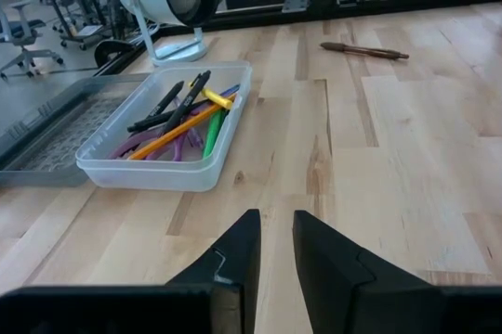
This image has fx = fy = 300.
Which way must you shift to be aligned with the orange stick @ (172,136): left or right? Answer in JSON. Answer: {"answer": "left"}
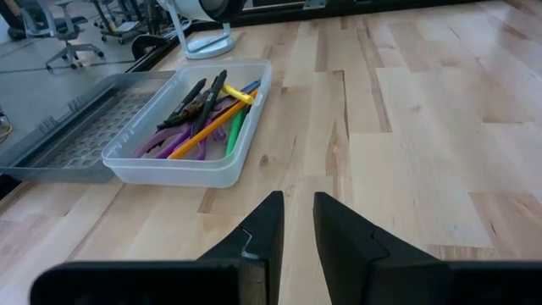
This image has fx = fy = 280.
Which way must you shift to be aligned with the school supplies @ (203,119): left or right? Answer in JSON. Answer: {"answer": "left"}
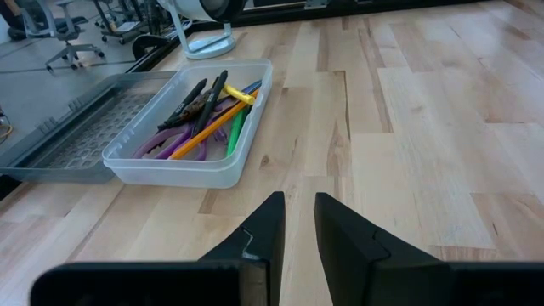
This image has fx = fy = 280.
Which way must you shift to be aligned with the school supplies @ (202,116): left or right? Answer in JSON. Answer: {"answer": "left"}
